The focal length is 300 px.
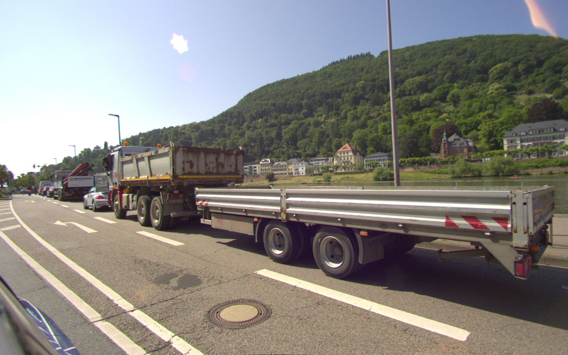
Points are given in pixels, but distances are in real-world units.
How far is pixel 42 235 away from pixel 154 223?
10.8 ft

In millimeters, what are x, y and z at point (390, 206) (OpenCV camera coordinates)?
(1397, 367, 3725)

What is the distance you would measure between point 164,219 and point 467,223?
8.18 m

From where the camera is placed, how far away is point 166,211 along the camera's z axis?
9090 millimetres

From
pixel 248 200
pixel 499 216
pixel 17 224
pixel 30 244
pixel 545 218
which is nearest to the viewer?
pixel 545 218

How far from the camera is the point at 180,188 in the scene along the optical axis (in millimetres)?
9238

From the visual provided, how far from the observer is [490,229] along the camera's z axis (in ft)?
9.96

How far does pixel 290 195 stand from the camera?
8543 mm

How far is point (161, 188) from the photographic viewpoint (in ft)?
30.2

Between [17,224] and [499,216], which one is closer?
[499,216]

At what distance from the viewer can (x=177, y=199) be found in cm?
911

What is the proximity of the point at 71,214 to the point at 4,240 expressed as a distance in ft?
27.9

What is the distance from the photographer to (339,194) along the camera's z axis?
24.0 feet

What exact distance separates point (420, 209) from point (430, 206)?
138mm

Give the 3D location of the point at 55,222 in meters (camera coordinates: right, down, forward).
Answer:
(-9.72, 1.92, 12.79)

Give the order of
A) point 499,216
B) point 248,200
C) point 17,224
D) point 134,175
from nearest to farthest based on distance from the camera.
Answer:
1. point 499,216
2. point 248,200
3. point 134,175
4. point 17,224

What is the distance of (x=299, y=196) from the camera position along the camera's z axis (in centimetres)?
832

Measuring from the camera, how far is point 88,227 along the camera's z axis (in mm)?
10879

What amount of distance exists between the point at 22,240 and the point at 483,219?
35.8 ft

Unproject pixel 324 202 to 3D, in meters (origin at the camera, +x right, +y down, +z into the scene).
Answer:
(0.73, 0.42, 4.83)

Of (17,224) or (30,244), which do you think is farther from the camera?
(17,224)

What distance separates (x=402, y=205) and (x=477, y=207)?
0.79 metres

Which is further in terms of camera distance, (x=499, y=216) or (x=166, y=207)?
(x=166, y=207)
